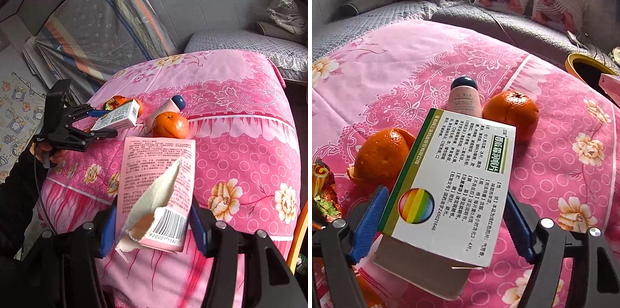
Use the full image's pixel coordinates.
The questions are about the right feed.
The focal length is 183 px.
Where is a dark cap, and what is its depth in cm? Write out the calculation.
Location: (464, 82)
Endpoints: (451, 83), (475, 83)
Apparent size = 475 - 451 = 24 px
Real size ~ 2.9 cm
Depth = focal length * real size / apparent size = 183 * 2.9 / 24 = 22.1 cm
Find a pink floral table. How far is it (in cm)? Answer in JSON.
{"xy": [577, 183], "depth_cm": 14.8}
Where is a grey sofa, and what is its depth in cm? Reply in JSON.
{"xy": [414, 14], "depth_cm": 94.9}
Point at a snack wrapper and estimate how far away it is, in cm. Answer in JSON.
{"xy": [316, 195], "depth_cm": 11.2}
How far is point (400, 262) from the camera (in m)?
0.085
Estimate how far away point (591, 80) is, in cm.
42.1
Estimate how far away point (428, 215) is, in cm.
9.1
